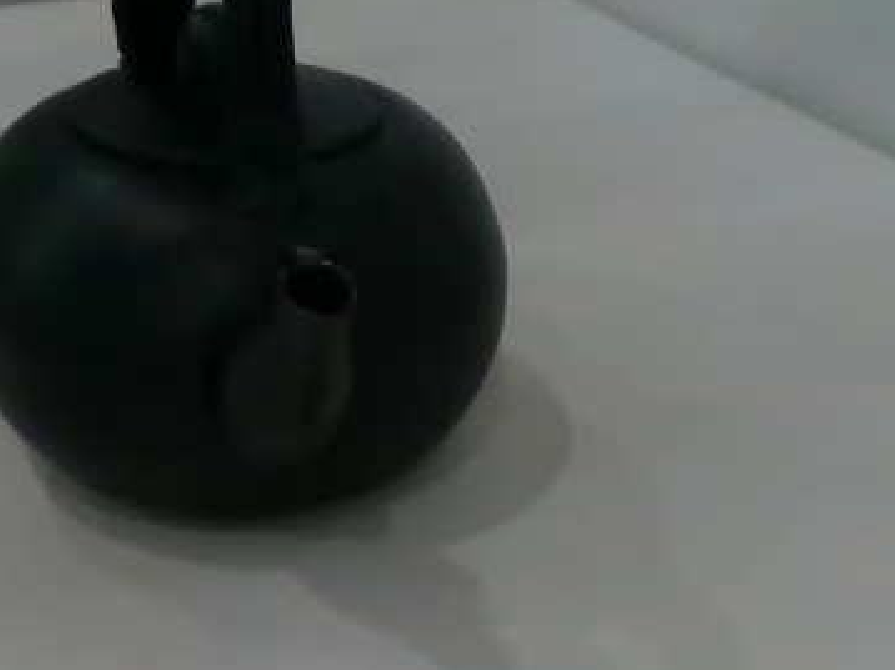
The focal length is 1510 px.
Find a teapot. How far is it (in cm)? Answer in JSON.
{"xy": [233, 268], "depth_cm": 31.0}
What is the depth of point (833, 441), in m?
0.394
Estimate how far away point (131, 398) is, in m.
0.321
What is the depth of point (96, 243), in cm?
32.0
